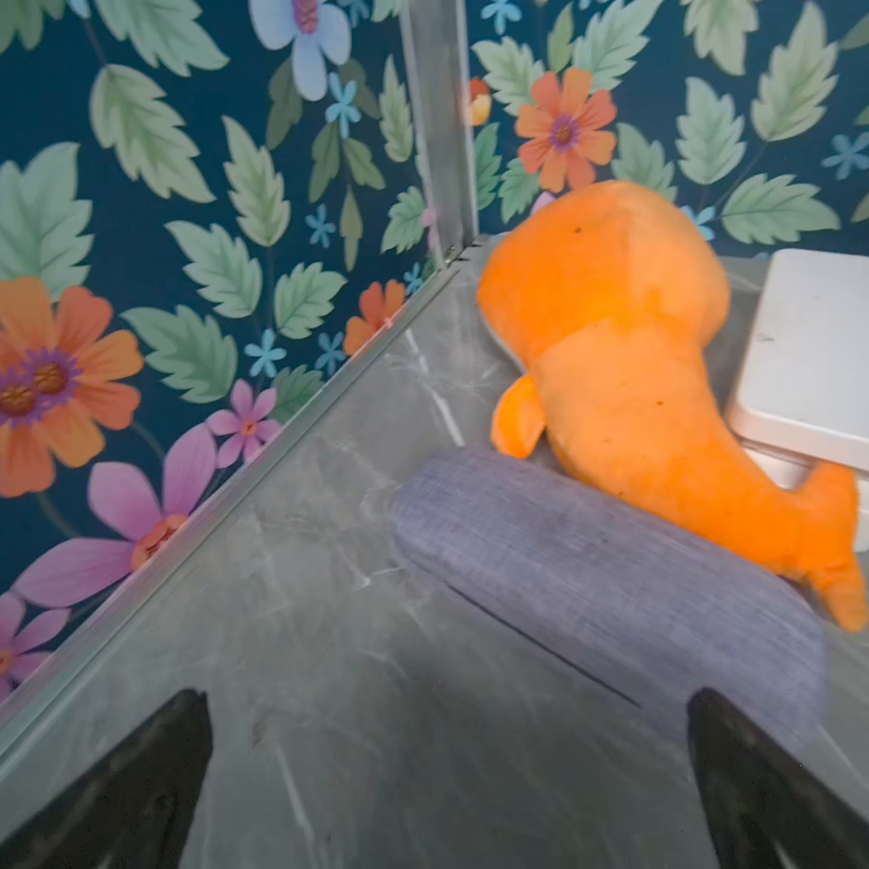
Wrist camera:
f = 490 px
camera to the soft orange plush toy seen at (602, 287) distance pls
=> About 22.1 centimetres
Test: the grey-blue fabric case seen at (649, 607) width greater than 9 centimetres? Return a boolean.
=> False
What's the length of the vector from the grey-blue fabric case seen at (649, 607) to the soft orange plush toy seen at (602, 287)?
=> About 13.2 centimetres
